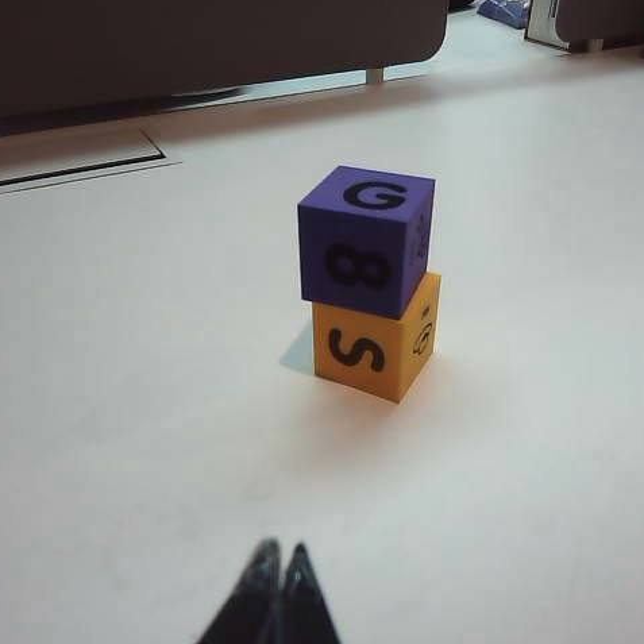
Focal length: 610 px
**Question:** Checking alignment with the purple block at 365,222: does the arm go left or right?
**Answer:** right

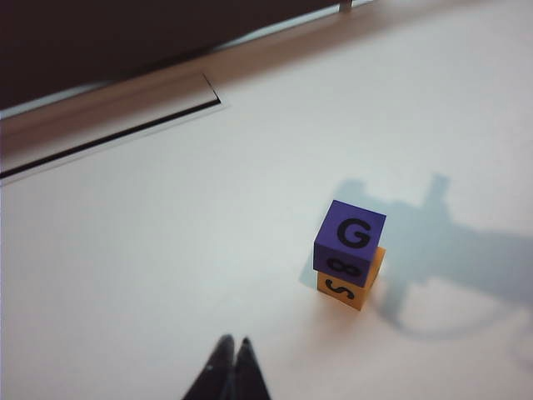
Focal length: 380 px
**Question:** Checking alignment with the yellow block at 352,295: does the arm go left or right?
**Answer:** right

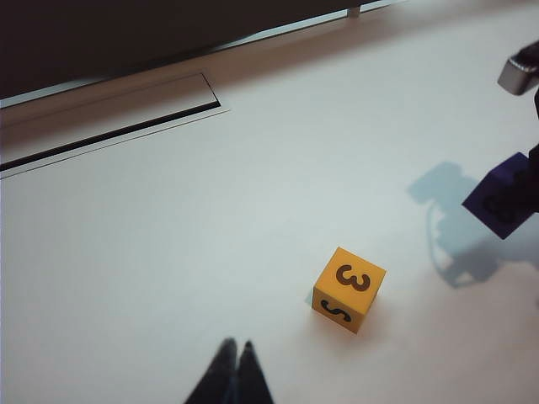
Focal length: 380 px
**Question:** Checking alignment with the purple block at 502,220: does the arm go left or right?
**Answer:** right

